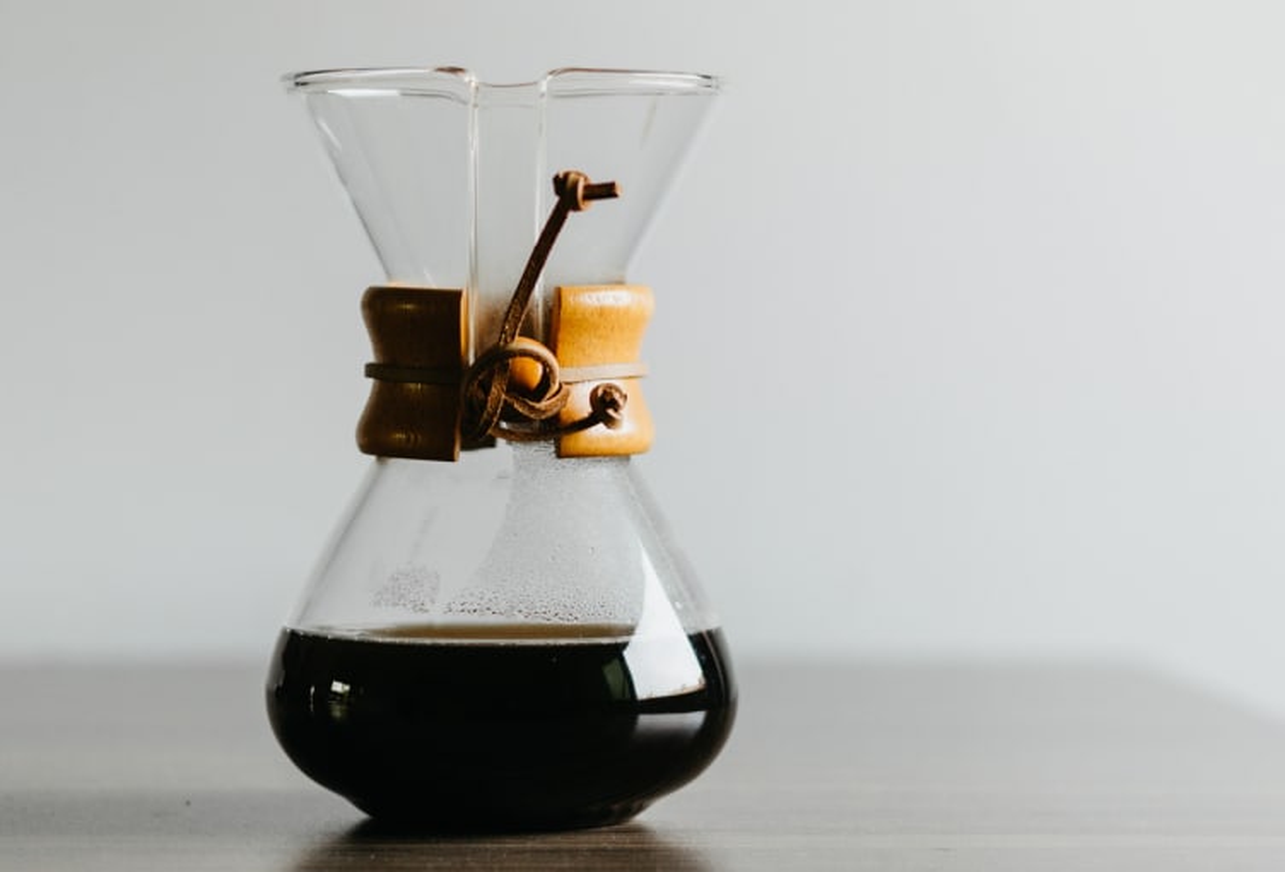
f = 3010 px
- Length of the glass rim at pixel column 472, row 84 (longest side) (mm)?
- Roughly 125 mm at its longest.
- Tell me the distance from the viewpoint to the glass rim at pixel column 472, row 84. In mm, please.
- 857 mm.
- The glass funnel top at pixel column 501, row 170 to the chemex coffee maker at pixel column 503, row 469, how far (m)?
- Somewhere around 0.086 m.
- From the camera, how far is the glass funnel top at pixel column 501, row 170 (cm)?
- Approximately 86.4 cm.
